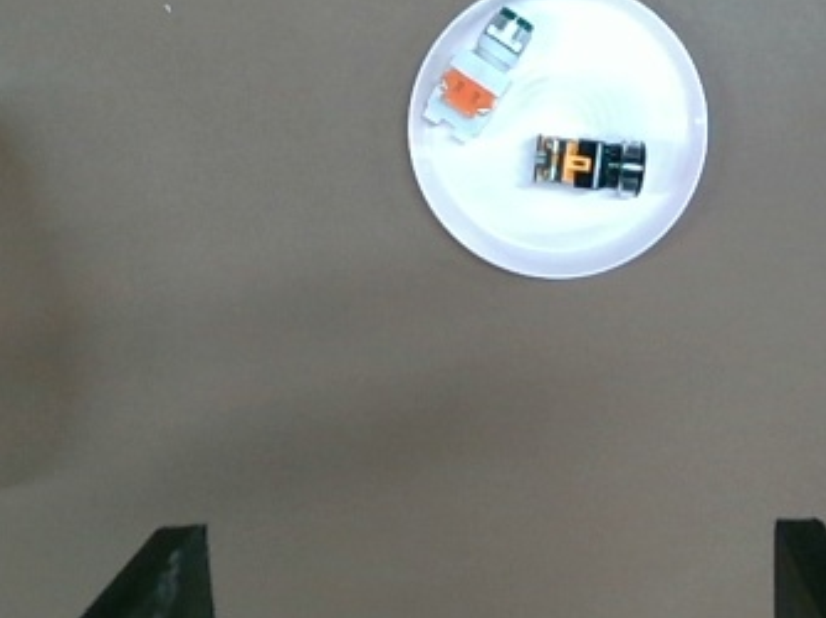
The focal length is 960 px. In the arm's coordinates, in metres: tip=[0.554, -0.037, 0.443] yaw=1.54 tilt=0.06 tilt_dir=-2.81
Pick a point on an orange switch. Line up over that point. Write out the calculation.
Orange switch: pixel (587, 164)
Spot straight below the gripper: (547, 245)
Offset right in the image ≈ 0.025 m
Offset up in the image ≈ 0.051 m
Image right, in the arm's axes = (cos(yaw), sin(yaw)) = (cos(1.54), sin(1.54)) = (0.031, 1.000)
Image up, in the arm's axes = (-sin(yaw), cos(yaw)) = (-1.000, 0.031)
Move = offset right × image right + offset up × image up = 0.025 × (0.031, 1.000) + 0.051 × (-1.000, 0.031) = (-0.050, 0.027) m
Goal = tip + move = (0.554, -0.037) + (-0.050, 0.027) = (0.504, -0.010) m
Distance to move = √((-0.050)² + 0.027²) = 0.057 m
Lined up before the move (within 0.02 m)? 0.057 ≥ 0.02, so no
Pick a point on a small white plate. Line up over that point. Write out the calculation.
Small white plate: pixel (574, 243)
Spot straight below the gripper: (547, 245)
Offset right in the image ≈ 0.017 m
Offset up in the image ≈ 0.001 m
Image right, in the arm's axes = (cos(yaw), sin(yaw)) = (cos(1.54), sin(1.54)) = (0.031, 1.000)
Image up, in the arm's axes = (-sin(yaw), cos(yaw)) = (-1.000, 0.031)
Move = offset right × image right + offset up × image up = 0.017 × (0.031, 1.000) + 0.001 × (-1.000, 0.031) = (0.000, 0.017) m
Goal = tip + move = (0.554, -0.037) + (0.000, 0.017) = (0.554, -0.020) m
Distance to move = √(0.000² + 0.017²) = 0.017 m
Lined up before the move (within 0.02 m)? 0.017 < 0.02, so yes
